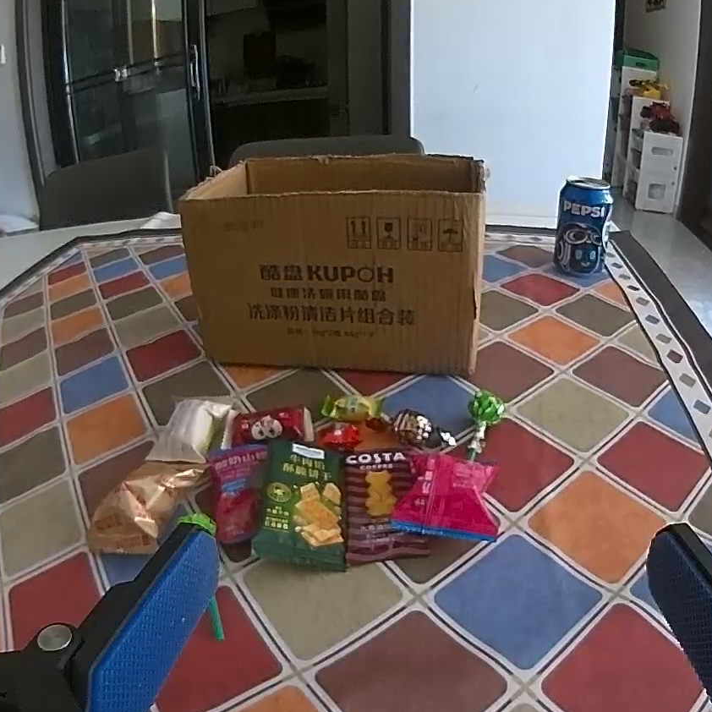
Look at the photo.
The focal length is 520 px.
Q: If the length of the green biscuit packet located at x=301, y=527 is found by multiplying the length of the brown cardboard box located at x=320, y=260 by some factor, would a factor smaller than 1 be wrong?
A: no
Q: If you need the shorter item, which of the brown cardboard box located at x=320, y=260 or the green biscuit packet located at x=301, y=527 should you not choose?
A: the brown cardboard box
